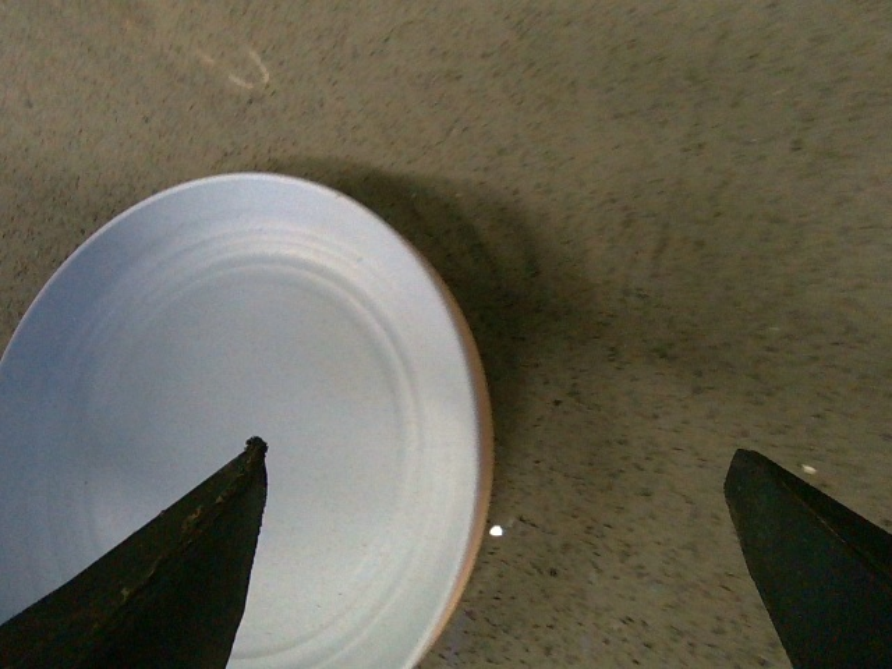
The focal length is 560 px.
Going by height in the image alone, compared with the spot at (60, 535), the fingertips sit higher.
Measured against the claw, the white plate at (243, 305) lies left.
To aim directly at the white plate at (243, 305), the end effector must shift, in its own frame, down.
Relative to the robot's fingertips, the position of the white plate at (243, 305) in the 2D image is higher.
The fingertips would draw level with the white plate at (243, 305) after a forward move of 0.146 m.
